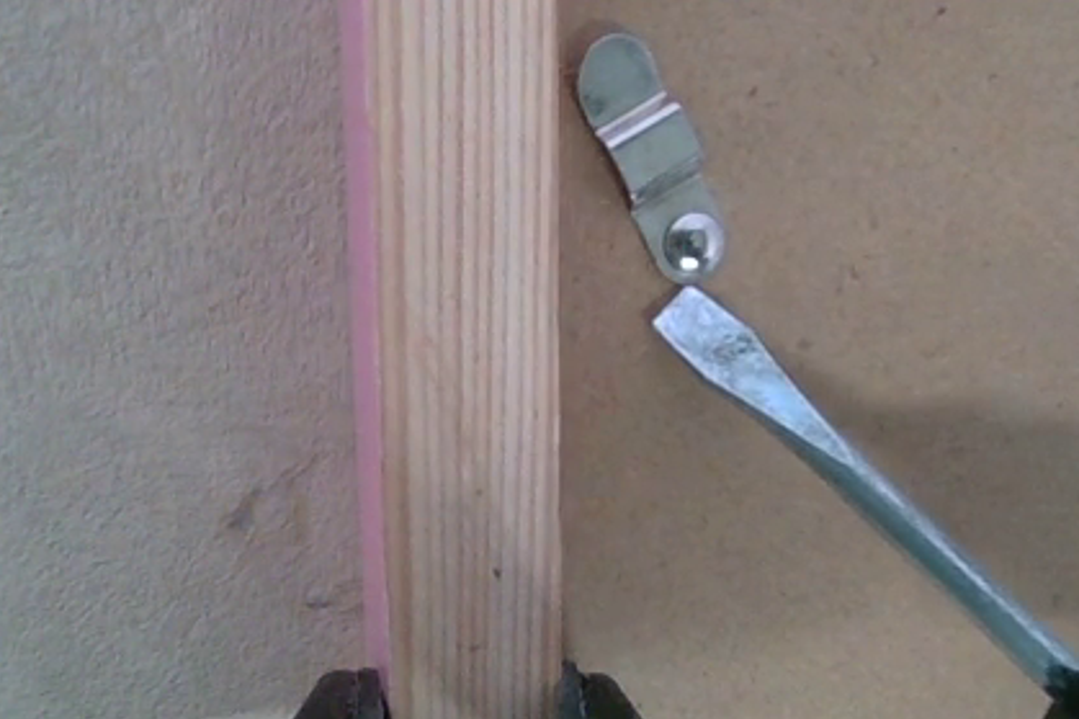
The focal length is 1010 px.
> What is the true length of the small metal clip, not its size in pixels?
24mm
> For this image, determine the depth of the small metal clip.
91mm
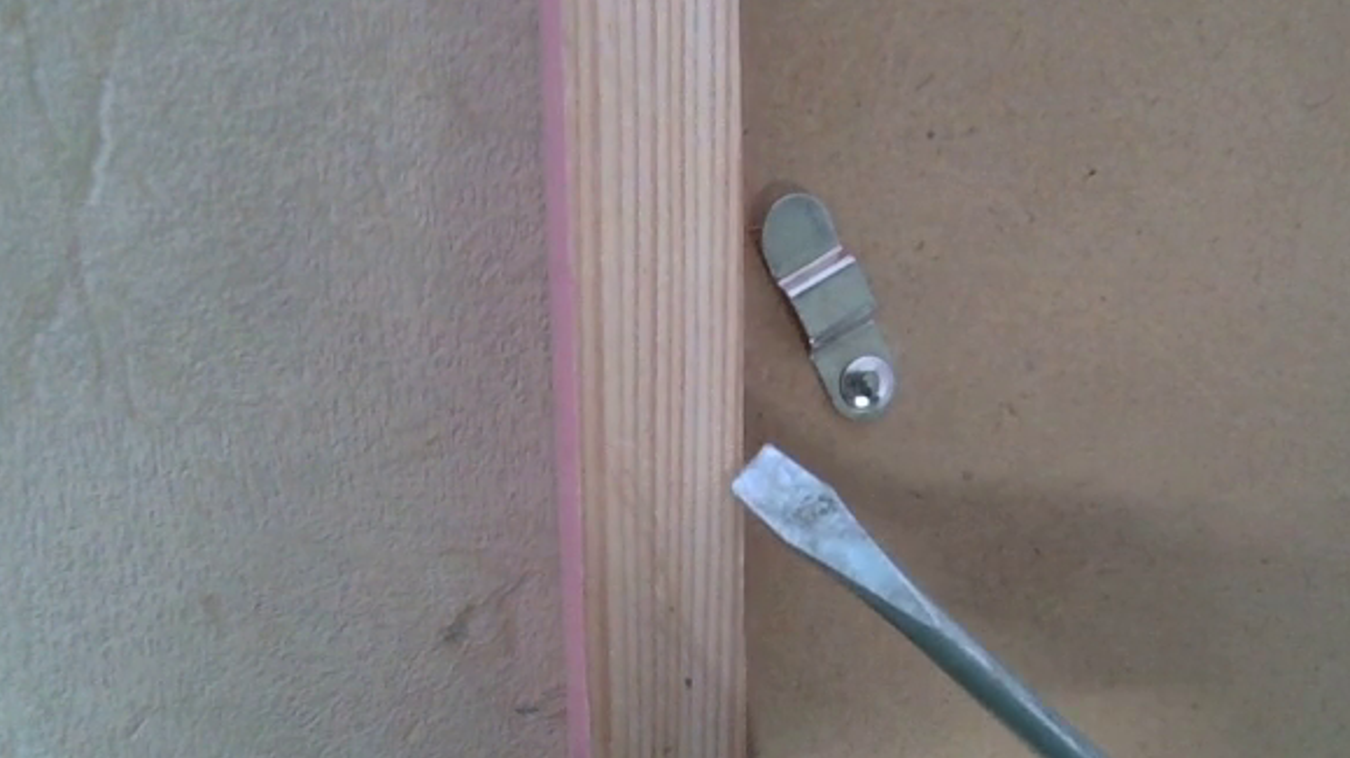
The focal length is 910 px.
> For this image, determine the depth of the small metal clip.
90mm
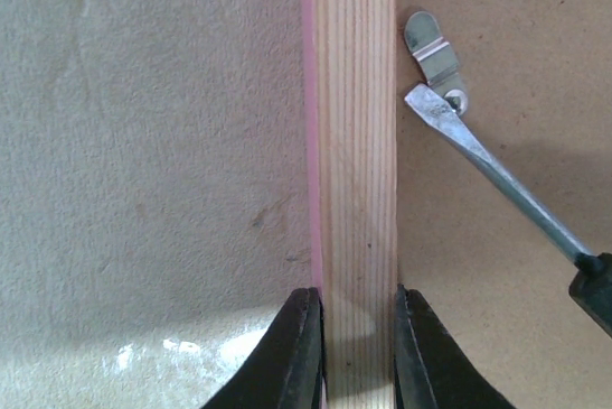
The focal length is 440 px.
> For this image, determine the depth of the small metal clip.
90mm
